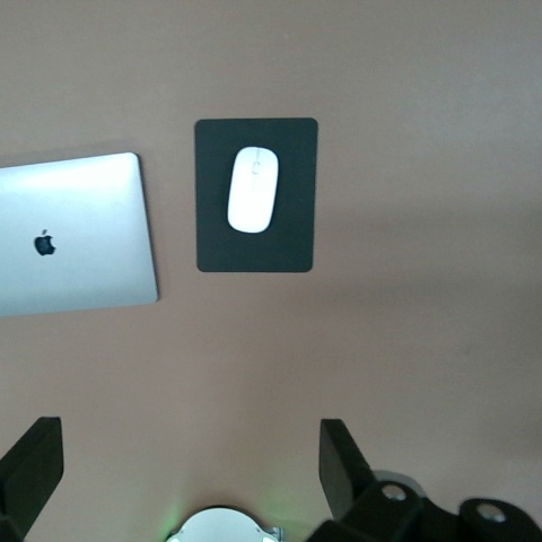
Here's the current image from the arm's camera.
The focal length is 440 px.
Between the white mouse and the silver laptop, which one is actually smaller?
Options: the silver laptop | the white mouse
the white mouse

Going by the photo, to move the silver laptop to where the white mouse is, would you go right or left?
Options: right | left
right

